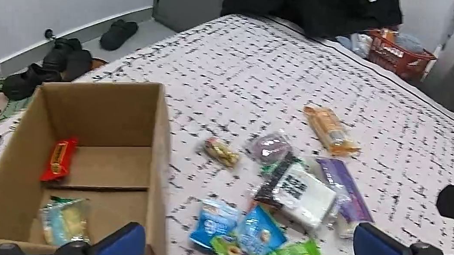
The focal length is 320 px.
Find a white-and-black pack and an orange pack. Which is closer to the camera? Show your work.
White-and-black pack: at (303, 191), depth ~ 34.1 cm
Orange pack: at (331, 130), depth ~ 45.1 cm
Comparison: 34.1 < 45.1
Closer: white-and-black pack
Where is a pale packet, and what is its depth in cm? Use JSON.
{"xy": [64, 221], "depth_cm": 26.9}
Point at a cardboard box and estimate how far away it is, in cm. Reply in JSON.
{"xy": [133, 120], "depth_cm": 35.2}
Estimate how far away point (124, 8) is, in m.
1.476
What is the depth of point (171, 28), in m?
1.635
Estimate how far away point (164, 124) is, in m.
0.317
